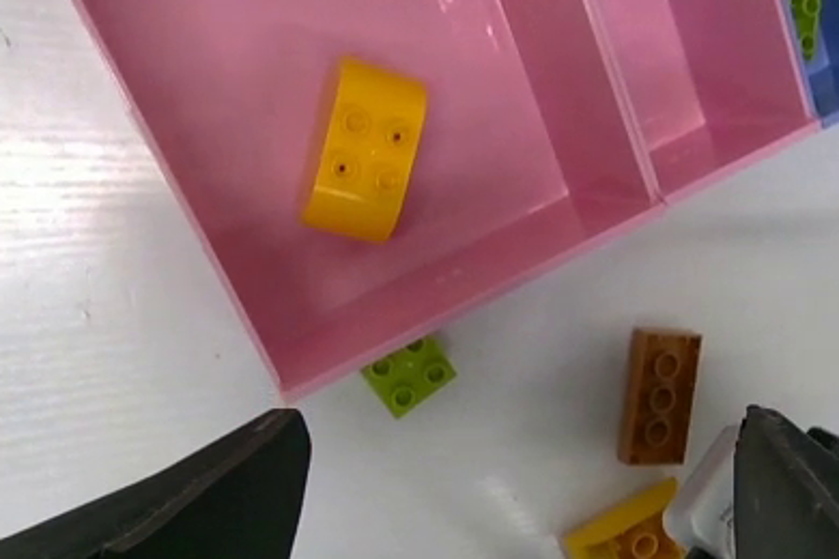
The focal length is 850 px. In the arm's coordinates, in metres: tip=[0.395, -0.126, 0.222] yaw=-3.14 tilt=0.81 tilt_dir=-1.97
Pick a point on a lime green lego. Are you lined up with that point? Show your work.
Lime green lego: at (407, 375)
Going straight down, the gripper lands at: (314, 308)
Error right in the image ≈ 0.034 m
Error up in the image ≈ -0.026 m
Image right, in the arm's axes = (cos(yaw), sin(yaw)) = (cos(-3.14), sin(-3.14)) = (-1.000, -0.002)
Image up, in the arm's axes = (-sin(yaw), cos(yaw)) = (0.002, -1.000)
Move = error right * image right + error up * image up = 0.034 * (-1.000, -0.002) + (-0.026) * (0.002, -1.000) = (-0.034, 0.026) m
Target = tip + move = (0.395, -0.126) + (-0.034, 0.026) = (0.361, -0.100) m
Length of the move = sqrt((-0.034)^2 + 0.026^2) = 0.043 m
Lined up (within 0.02 m)? 0.043 >= 0.02, so no
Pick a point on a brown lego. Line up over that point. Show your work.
Brown lego: at (661, 379)
Going straight down, the gripper lands at: (314, 308)
Error right in the image ≈ 0.157 m
Error up in the image ≈ -0.038 m
Image right, in the arm's axes = (cos(yaw), sin(yaw)) = (cos(-3.14), sin(-3.14)) = (-1.000, -0.002)
Image up, in the arm's axes = (-sin(yaw), cos(yaw)) = (0.002, -1.000)
Move = error right * image right + error up * image up = 0.157 * (-1.000, -0.002) + (-0.038) * (0.002, -1.000) = (-0.157, 0.038) m
Target = tip + move = (0.395, -0.126) + (-0.157, 0.038) = (0.238, -0.088) m
Length of the move = sqrt((-0.157)^2 + 0.038^2) = 0.162 m
Lined up already (within 0.02 m)? 0.162 >= 0.02, so no
